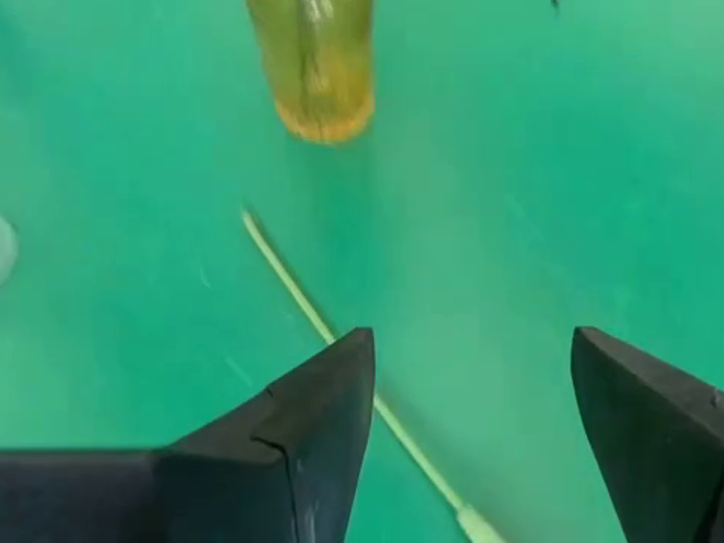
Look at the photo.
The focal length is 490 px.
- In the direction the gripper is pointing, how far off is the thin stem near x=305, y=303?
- 0.148 m.
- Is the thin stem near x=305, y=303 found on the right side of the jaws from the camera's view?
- No.
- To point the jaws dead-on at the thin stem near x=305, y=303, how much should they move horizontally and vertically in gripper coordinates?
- 0.078 m to the left, 0.057 m down.
